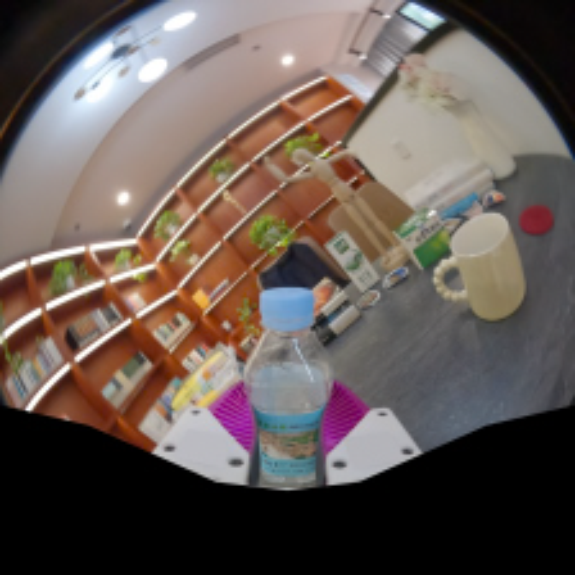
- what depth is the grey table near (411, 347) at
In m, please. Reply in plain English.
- 0.22 metres, roughly.
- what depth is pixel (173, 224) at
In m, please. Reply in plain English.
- 2.21 metres, roughly.
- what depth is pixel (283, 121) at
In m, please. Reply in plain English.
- 2.05 metres, roughly.
